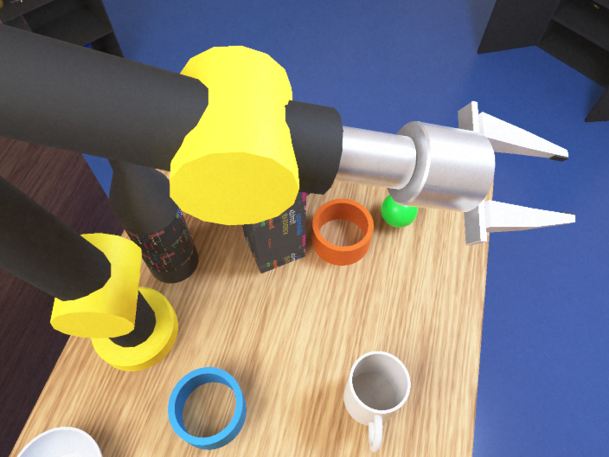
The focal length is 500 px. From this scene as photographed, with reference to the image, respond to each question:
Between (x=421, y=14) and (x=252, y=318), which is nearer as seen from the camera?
(x=252, y=318)

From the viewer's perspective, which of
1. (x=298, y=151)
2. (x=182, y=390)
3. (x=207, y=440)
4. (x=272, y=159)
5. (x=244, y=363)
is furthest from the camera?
(x=244, y=363)

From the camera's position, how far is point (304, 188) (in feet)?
1.19

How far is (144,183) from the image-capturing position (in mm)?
568

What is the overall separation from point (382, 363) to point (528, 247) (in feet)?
4.15

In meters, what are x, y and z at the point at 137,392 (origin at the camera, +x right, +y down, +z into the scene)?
(-0.225, 0.221, 0.669)

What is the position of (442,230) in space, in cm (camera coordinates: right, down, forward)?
(22.0, 0.3, 79.7)

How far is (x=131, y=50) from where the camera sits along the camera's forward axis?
2.19 m

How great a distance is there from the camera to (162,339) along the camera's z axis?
0.67m

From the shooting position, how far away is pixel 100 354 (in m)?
0.66

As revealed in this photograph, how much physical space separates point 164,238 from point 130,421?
0.24 meters

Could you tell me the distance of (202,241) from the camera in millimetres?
785

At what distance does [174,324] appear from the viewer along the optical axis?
688mm

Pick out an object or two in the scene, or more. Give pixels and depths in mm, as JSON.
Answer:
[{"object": "ball", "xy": [397, 213], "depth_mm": 756}, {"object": "bottle", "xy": [152, 221], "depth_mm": 599}]

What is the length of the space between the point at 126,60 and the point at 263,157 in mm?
109

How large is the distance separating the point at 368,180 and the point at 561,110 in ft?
6.46

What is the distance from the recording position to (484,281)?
753 millimetres

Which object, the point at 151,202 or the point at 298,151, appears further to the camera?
the point at 151,202
